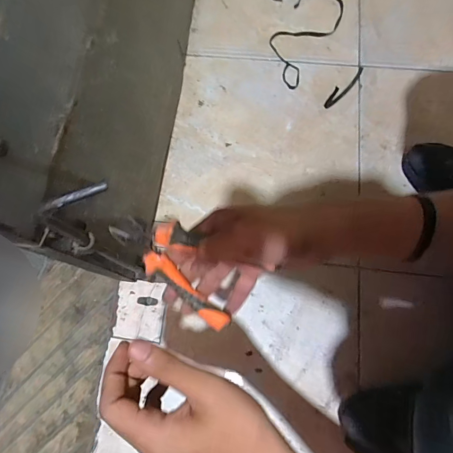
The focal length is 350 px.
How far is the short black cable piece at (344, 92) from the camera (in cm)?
66.0
